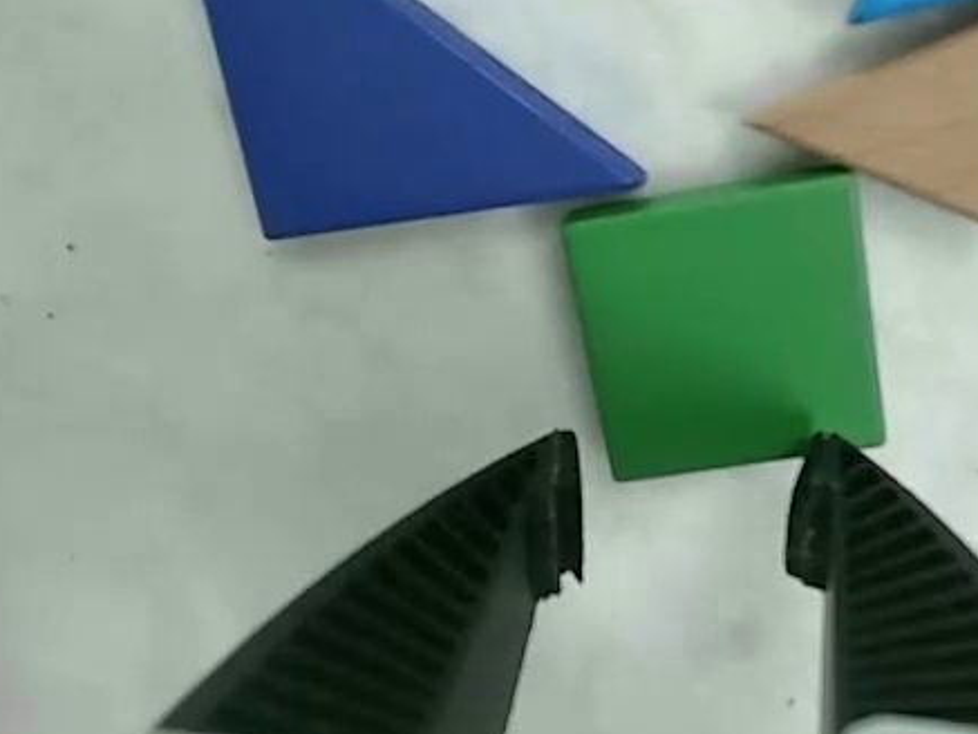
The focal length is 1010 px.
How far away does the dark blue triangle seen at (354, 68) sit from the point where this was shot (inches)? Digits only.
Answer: 4.6
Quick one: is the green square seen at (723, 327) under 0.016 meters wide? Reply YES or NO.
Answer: NO.
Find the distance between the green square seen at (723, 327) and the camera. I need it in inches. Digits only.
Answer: 4.8
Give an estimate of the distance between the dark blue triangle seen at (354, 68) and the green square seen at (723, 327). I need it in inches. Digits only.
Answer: 2.1
